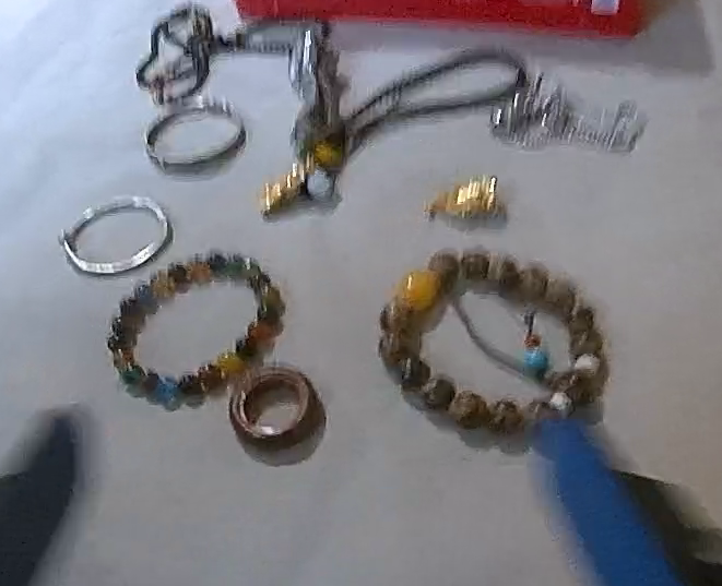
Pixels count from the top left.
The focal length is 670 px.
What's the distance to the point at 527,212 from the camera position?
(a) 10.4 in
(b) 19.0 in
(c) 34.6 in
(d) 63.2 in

a

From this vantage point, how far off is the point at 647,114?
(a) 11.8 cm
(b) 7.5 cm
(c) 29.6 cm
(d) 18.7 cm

c

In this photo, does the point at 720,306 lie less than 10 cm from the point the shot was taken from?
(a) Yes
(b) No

b

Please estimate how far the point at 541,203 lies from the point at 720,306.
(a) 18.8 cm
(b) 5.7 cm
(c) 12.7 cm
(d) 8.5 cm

d

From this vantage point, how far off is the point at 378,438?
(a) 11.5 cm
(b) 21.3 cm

b

